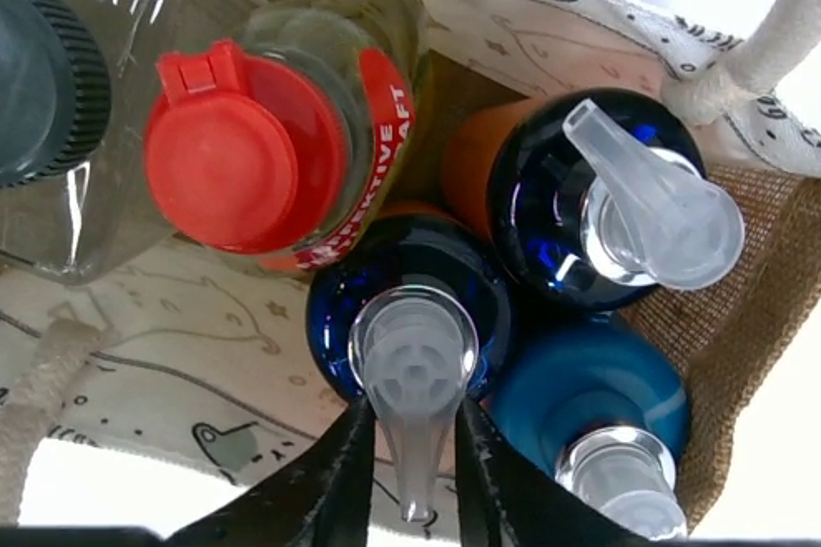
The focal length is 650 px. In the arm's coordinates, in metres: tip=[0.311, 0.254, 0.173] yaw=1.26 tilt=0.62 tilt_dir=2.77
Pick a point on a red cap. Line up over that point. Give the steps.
Red cap: pixel (246, 150)
Spot straight below the gripper: (412, 403)
Gap right in the picture: about -0.024 m
Gap up in the picture: about 0.055 m
Picture right, in the arm's axes = (cos(yaw), sin(yaw)) = (cos(1.26), sin(1.26)) = (0.306, 0.952)
Picture up, in the arm's axes = (-sin(yaw), cos(yaw)) = (-0.952, 0.306)
Move = gap right * picture right + gap up * picture up = -0.024 * (0.306, 0.952) + 0.055 * (-0.952, 0.306) = (-0.060, -0.006) m
Target = tip + move = (0.311, 0.254) + (-0.060, -0.006) = (0.251, 0.248) m
Distance to move = sqrt((-0.060)^2 + (-0.006)^2) = 0.060 m
Lined up before moving (within 0.02 m)? 0.060 >= 0.02, so no
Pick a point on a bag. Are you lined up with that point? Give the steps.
Bag: pixel (201, 379)
Spot straight below the gripper: (412, 403)
Gap right in the picture: about -0.059 m
Gap up in the picture: about -0.009 m (as if seen from straight overhead; perspective puts the point's pixel above the landing spot)
Picture right, in the arm's axes = (cos(yaw), sin(yaw)) = (cos(1.26), sin(1.26)) = (0.306, 0.952)
Picture up, in the arm's axes = (-sin(yaw), cos(yaw)) = (-0.952, 0.306)
Move = gap right * picture right + gap up * picture up = -0.059 * (0.306, 0.952) + (-0.009) * (-0.952, 0.306) = (-0.009, -0.059) m
Target = tip + move = (0.311, 0.254) + (-0.009, -0.059) = (0.302, 0.195) m
Distance to move = sqrt((-0.009)^2 + (-0.059)^2) = 0.060 m
Lined up (within 0.02 m)? 0.060 >= 0.02, so no
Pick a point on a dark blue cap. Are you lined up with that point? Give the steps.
Dark blue cap: pixel (2, 72)
Spot straight below the gripper: (412, 403)
Gap right in the picture: about -0.068 m
Gap up in the picture: about 0.067 m
Picture right, in the arm's axes = (cos(yaw), sin(yaw)) = (cos(1.26), sin(1.26)) = (0.306, 0.952)
Picture up, in the arm's axes = (-sin(yaw), cos(yaw)) = (-0.952, 0.306)
Move = gap right * picture right + gap up * picture up = -0.068 * (0.306, 0.952) + 0.067 * (-0.952, 0.306) = (-0.085, -0.044) m
Target = tip + move = (0.311, 0.254) + (-0.085, -0.044) = (0.226, 0.210) m
Distance to move = sqrt((-0.085)^2 + (-0.044)^2) = 0.096 m
Lined up (within 0.02 m)? 0.096 >= 0.02, so no
